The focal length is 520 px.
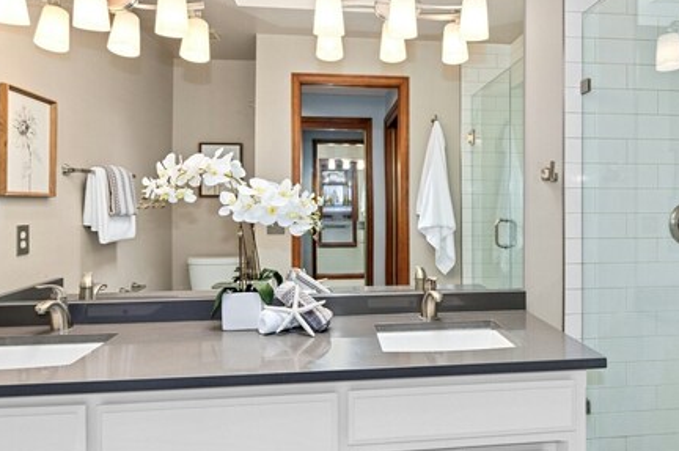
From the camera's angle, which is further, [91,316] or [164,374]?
[91,316]

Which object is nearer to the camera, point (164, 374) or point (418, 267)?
point (164, 374)

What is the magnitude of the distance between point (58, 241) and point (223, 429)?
1039mm

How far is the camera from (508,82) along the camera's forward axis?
1.97 m

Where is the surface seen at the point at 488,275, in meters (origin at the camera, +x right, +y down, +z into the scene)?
(0.60, 0.20, 2.03)

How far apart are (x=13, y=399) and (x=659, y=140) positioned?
7.13 feet

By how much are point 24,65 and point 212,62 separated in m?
0.64

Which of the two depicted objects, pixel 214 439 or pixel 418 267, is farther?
pixel 418 267

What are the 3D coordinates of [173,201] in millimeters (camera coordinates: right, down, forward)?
(-585, -89, 1901)

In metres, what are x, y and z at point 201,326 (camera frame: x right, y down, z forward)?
(-0.47, 0.35, 1.88)

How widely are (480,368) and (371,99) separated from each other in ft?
3.55

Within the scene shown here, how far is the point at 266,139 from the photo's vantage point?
77.2 inches

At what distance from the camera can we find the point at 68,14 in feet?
6.28

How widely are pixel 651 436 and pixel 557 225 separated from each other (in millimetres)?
900

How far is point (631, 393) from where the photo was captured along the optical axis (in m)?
2.01

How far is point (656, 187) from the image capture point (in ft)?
6.09

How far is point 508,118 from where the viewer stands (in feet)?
6.54

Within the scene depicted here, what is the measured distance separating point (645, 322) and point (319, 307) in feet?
4.23

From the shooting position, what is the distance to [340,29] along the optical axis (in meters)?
1.92

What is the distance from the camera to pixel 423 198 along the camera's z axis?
1.98m

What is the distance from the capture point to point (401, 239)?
6.57ft
